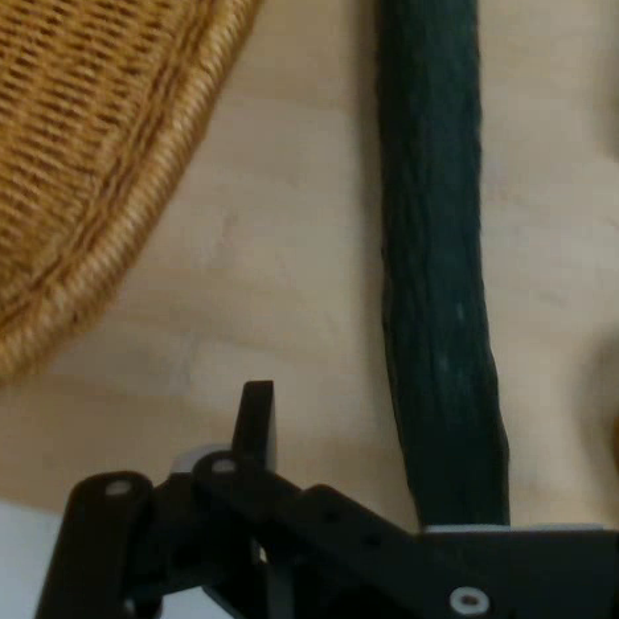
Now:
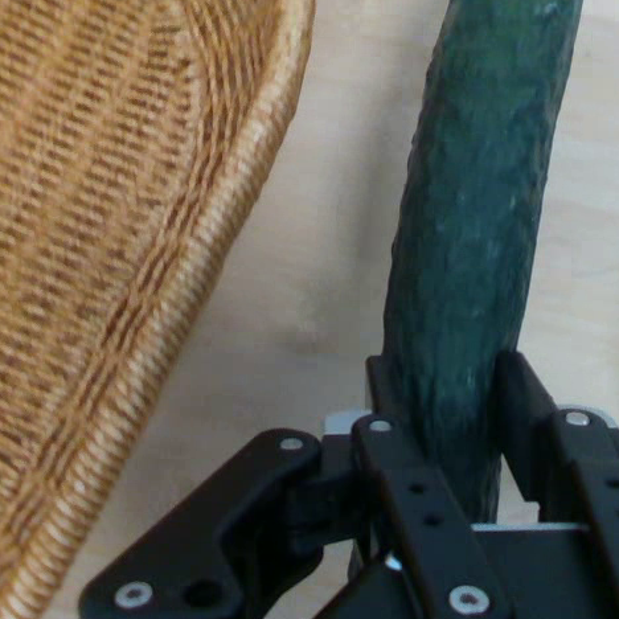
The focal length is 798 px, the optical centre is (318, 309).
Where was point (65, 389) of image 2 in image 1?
[119, 137]
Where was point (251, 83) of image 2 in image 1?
out of view
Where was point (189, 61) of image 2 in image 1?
out of view
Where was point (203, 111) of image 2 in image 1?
out of view
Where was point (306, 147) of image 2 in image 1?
out of view
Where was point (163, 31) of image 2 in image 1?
out of view
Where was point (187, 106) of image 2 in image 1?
out of view
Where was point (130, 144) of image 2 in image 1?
out of view
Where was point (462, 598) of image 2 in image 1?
on the gripper
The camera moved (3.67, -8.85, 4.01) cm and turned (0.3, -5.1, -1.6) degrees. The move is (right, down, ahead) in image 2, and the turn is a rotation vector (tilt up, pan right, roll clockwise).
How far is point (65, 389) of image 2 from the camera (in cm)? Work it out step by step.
In image 1: (119, 137)
Lens distortion: small
Without the rotation = (119, 137) rotated by (-0.3, 5.1, 1.6) degrees = (198, 140)
Shift in y = 140 - 389 = -249 px
Pixels from centre = 140 - 309 = -169 px
Depth = (focal length * move down - pixels from centre * move ahead) / shift = (798 * (-8.85) - (-169) * 4.01) / (-249) = (-7062.3 - (-677.69)) / (-249) = -6384.61 / (-249) = 25.6 cm
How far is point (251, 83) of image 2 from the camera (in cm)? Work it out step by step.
In image 1: out of view, so can't triangulate
Estimated depth: about 27.4 cm
